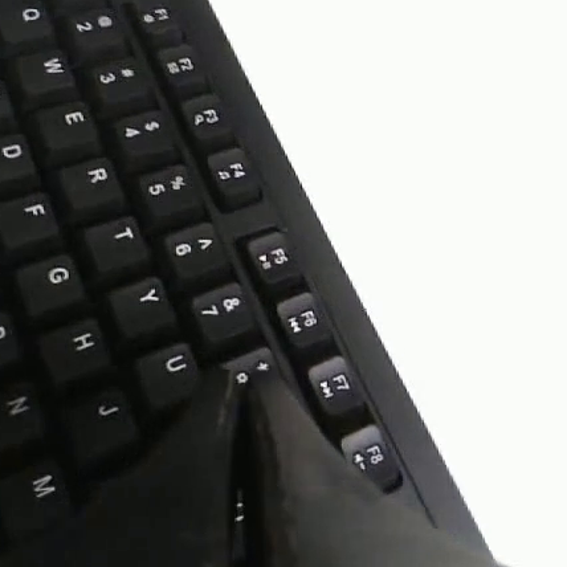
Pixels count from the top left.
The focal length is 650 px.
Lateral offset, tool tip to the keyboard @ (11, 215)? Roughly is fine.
Left: 6 centimeters
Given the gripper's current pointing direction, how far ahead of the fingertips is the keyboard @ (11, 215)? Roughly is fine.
6 centimeters
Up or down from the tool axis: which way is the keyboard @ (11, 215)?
Up
